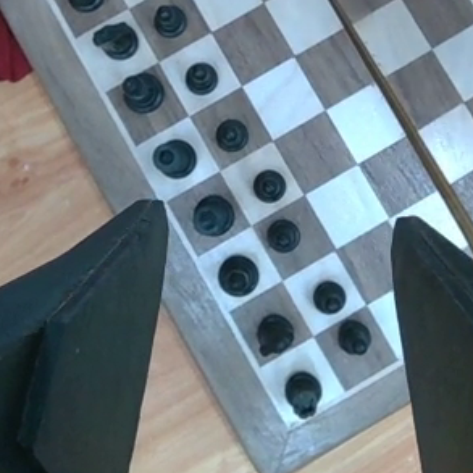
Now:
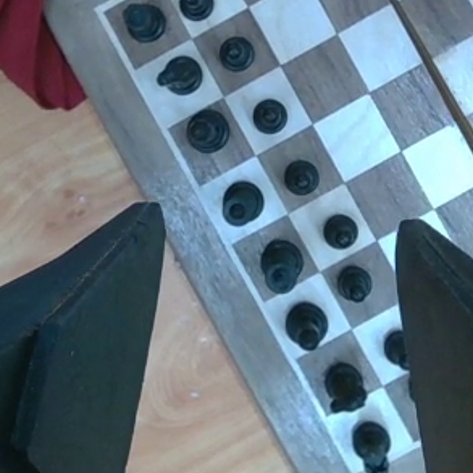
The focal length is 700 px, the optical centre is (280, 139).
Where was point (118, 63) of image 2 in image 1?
[59, 32]
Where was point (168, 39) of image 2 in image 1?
[106, 9]
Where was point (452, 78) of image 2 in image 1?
[371, 42]
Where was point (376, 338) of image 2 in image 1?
[306, 288]
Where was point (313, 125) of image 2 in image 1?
[243, 86]
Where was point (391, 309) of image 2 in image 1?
[320, 260]
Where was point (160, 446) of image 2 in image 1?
hidden
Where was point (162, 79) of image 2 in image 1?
[100, 46]
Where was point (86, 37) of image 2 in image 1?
[29, 9]
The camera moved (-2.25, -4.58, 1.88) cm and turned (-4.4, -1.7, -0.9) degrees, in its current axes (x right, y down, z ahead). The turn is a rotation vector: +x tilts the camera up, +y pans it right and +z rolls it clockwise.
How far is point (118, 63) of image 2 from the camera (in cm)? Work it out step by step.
Match in image 1: (59, 32)
Lens distortion: small
Without the rotation = (59, 32) rotated by (4.4, 1.7, 0.9) degrees = (81, -26)
Parallax in y = -26 − 63 = -89 px
Pixels from centre = -26 − 139 = -165 px
Depth = (focal length × move down − pixels from centre × move ahead) / parallax = (700 × (-4.58) − (-165) × 1.88) / (-89) = (-3206 − (-310.2)) / (-89) = -2895.8 / (-89) = 32.5 cm
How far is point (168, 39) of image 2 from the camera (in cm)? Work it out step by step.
Match in image 1: (106, 9)
Lens distortion: small
Without the rotation = (106, 9) rotated by (4.4, 1.7, 0.9) degrees = (128, -49)
Parallax in y = -49 − 39 = -88 px
Pixels from centre = -49 − 139 = -188 px
Depth = (focal length × move down − pixels from centre × move ahead) / parallax = (700 × (-4.58) − (-188) × 1.88) / (-88) = (-3206 − (-353.44)) / (-88) = -2852.56 / (-88) = 32.4 cm
